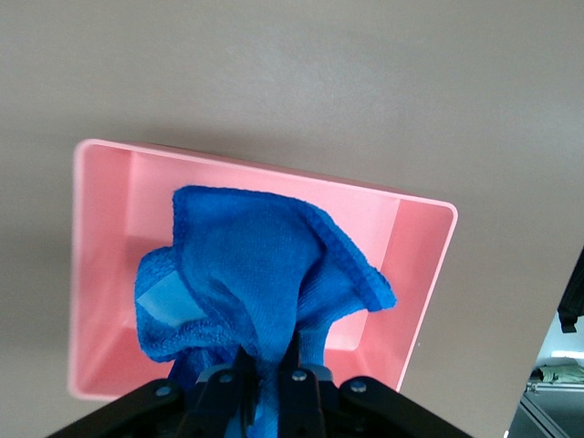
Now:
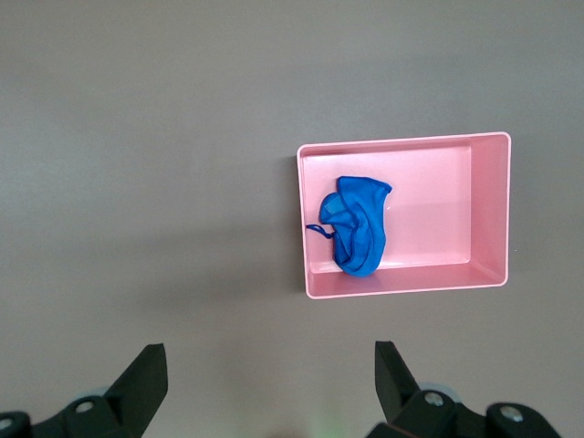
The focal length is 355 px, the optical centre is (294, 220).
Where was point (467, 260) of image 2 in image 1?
[354, 347]
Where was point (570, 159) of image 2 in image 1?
[521, 244]
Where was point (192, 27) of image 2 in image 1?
out of view
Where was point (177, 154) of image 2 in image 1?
out of view
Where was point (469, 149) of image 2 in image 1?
[397, 199]
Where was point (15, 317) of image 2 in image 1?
out of view
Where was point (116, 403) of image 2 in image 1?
on the gripper
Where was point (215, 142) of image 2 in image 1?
out of view
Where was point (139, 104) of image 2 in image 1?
out of view
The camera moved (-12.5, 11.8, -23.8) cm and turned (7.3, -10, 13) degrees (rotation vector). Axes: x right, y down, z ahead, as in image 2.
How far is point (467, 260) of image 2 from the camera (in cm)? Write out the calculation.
Match in image 1: (354, 347)
Lens distortion: small
Without the rotation = (354, 347) rotated by (-7.3, 10, -13) degrees = (462, 383)
Disparity in y = 383 - 260 = 123 px
Pixels from centre = 383 - 220 = 163 px
Depth = (focal length * move down - pixels from centre * move ahead) / disparity = (355 * 11.8 - 163 * (-23.8)) / 123 = (4189 - (-3879.4)) / 123 = 8068.4 / 123 = 65.6 cm
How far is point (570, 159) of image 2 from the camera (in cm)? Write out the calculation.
Match in image 1: (521, 244)
Lens distortion: small
Without the rotation = (521, 244) rotated by (-7.3, 10, -13) degrees = (627, 229)
Disparity in y = 229 - 159 = 70 px
Pixels from centre = 229 - 220 = 9 px
Depth = (focal length * move down - pixels from centre * move ahead) / disparity = (355 * 11.8 - 9 * (-23.8)) / 70 = (4189 - (-214.2)) / 70 = 4403.2 / 70 = 62.9 cm
